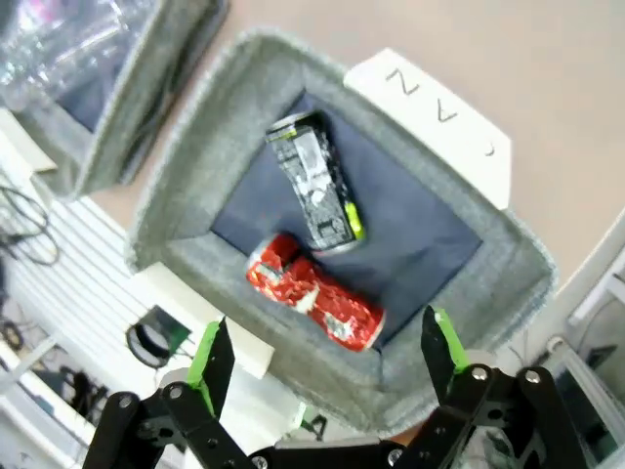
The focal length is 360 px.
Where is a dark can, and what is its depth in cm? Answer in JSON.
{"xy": [313, 185], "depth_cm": 27.7}
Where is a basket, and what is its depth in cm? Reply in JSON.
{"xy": [177, 194], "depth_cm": 29.7}
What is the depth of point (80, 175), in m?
0.249
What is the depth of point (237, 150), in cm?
30.0
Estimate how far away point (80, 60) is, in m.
0.302
